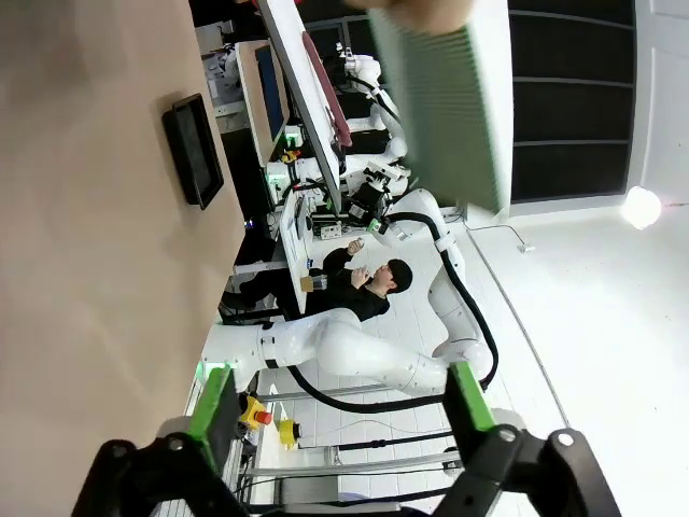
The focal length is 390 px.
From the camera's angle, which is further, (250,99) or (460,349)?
(250,99)

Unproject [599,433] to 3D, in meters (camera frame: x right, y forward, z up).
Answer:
(1.967, 2.355, -1.304)

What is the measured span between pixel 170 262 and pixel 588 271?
14.884 ft

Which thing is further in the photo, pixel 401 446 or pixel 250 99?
pixel 401 446

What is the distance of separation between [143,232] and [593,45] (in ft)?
17.721

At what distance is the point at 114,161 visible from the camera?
409 millimetres

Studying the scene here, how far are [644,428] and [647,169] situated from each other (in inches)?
148.89

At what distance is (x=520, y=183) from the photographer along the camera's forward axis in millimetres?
4920

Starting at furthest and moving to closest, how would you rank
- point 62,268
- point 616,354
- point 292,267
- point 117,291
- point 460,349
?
point 616,354 → point 292,267 → point 460,349 → point 117,291 → point 62,268

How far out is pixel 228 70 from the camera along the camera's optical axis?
1.670 meters

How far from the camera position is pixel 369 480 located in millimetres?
2388

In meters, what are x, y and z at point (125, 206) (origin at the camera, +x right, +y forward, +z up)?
(-0.273, 0.433, 0.073)

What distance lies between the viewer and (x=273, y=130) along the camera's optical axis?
6.765 ft

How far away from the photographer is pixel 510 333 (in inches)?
133.92

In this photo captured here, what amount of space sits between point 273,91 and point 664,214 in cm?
541.9

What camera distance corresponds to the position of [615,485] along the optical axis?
1977 millimetres

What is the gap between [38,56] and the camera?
0.254 m

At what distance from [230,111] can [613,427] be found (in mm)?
3373

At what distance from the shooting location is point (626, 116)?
164.81 inches

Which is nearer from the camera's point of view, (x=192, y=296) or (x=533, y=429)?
(x=192, y=296)

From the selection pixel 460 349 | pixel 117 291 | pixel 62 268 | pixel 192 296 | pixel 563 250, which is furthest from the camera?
pixel 563 250

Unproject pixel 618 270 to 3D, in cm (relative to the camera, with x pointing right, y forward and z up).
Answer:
(323.2, 380.5, -7.7)

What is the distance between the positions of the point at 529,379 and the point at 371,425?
1375mm
